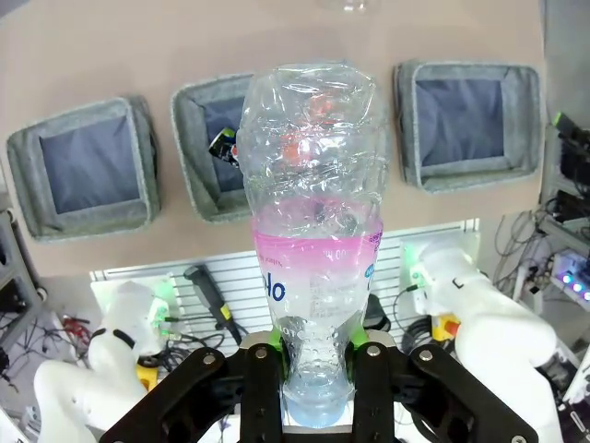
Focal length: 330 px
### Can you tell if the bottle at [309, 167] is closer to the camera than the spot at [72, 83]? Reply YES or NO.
YES

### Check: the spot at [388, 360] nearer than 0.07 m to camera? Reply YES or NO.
NO

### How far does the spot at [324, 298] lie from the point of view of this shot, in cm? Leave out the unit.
9.6

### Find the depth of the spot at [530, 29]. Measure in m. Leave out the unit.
0.501

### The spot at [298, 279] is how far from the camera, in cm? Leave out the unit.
9.4

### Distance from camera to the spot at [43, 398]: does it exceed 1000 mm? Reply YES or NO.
NO

